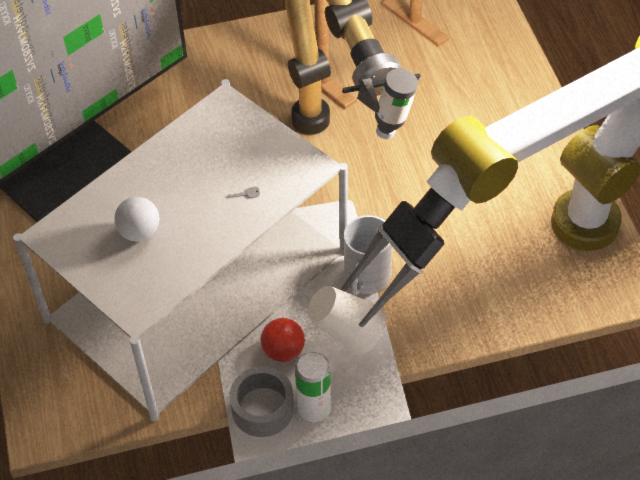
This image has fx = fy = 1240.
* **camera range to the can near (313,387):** 1.85 m
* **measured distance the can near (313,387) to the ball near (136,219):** 0.36 m
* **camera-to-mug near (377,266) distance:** 2.02 m
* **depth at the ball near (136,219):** 1.82 m
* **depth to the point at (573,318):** 2.05 m
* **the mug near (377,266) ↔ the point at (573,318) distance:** 0.34 m
